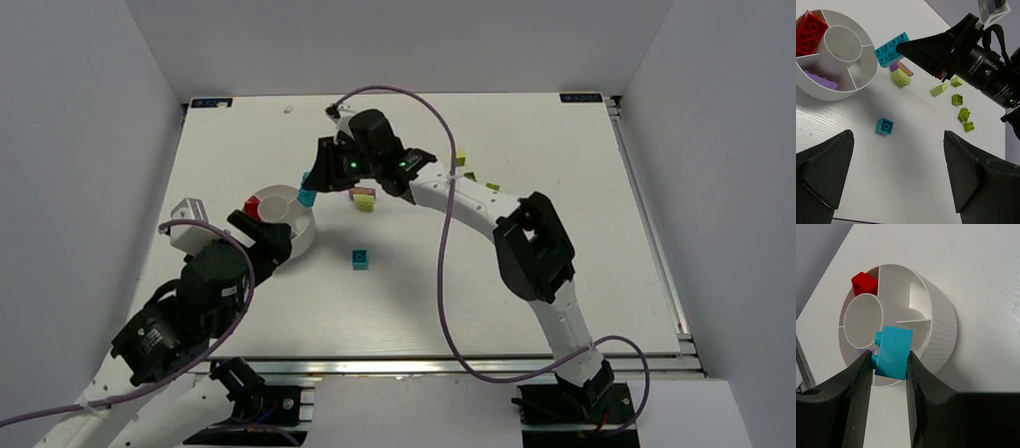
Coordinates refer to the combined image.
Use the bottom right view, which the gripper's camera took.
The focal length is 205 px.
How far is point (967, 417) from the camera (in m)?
0.031
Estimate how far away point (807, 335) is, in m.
0.514
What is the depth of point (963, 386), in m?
0.269
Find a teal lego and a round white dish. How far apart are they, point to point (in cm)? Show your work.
Teal lego: pixel (894, 352), depth ~ 13.0 cm
Round white dish: pixel (942, 329), depth ~ 22.0 cm
Difference across the image ~ 5.3 cm
Depth difference = 22.0 - 13.0 = 9.0 cm
Total distance = sqrt(difference across the image**2 + depth difference**2) = sqrt(5.3**2 + 9.0**2) = 10.4 cm
